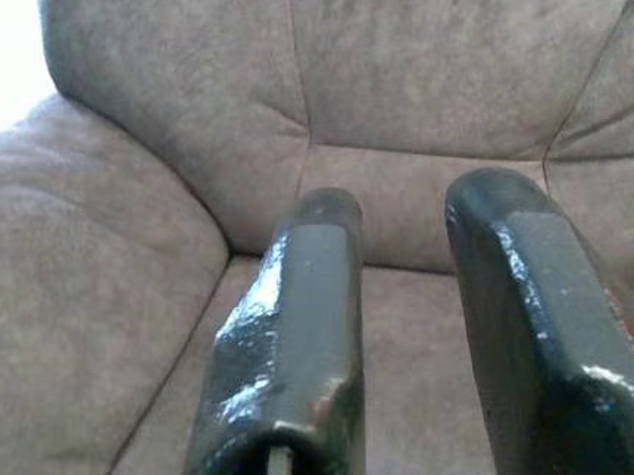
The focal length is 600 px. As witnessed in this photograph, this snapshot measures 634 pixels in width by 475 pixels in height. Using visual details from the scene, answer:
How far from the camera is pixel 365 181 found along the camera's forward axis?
57.6 cm

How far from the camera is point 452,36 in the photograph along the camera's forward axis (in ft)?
1.736

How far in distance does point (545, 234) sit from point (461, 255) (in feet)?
0.060

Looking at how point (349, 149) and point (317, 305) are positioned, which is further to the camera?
point (349, 149)

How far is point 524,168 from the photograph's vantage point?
22.26 inches

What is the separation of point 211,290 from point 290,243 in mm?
525

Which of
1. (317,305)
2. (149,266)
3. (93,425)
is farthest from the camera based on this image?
(149,266)

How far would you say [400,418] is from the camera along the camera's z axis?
1.462 feet

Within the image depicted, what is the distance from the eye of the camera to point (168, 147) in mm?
587

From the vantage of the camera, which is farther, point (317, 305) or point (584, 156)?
point (584, 156)

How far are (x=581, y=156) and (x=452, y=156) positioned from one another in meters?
0.121

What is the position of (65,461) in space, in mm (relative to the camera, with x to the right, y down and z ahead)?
(-161, 143, 384)

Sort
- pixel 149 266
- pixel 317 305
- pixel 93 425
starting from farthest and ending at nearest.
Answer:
1. pixel 149 266
2. pixel 93 425
3. pixel 317 305

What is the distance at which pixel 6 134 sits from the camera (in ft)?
1.906

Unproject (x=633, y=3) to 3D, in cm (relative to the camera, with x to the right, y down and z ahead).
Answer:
(27.8, -20.5, 51.9)

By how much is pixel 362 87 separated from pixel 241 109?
0.378ft

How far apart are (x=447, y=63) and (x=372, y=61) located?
6.7 centimetres

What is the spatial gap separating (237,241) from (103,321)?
197 millimetres

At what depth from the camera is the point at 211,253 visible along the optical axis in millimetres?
600

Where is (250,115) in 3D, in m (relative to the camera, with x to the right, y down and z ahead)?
(-0.063, -0.116, 0.566)

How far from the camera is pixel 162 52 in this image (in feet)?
1.818

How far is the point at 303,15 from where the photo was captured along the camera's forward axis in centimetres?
53.8

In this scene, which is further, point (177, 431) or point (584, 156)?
point (584, 156)
